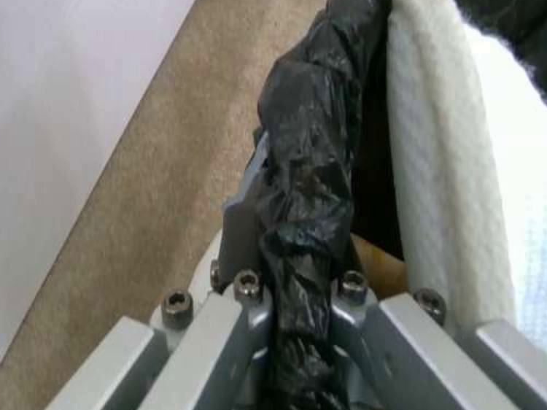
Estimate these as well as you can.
The camera's distance to point (55,174) comes out to 36 centimeters.
The extra depth of point (259,33) over point (154,7) is 23 centimeters.
The 3D distance between point (55,174) and point (226,58) comes to 38 centimeters.
Looking at point (76,253) and point (193,150), the camera sits closer to point (76,253).
The picture puts point (226,58) at a depth of 67 centimeters.
The estimated depth of point (3,155) from the camera is 27 centimeters.
Point (3,155) and point (76,253) are 21 centimeters apart.
